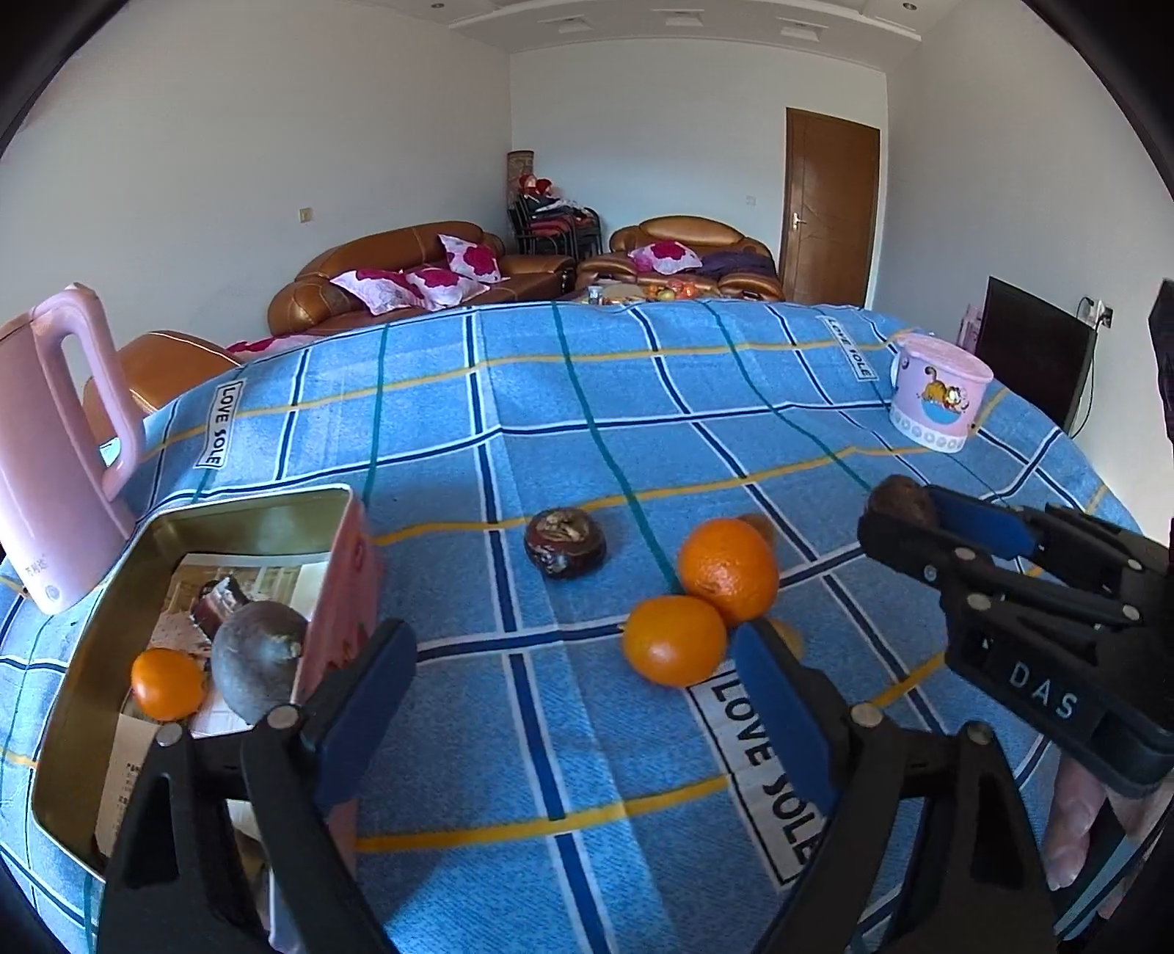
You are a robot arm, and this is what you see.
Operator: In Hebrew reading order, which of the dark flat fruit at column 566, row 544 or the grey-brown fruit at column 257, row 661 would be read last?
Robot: the grey-brown fruit
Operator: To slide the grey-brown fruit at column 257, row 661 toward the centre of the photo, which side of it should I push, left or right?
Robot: left
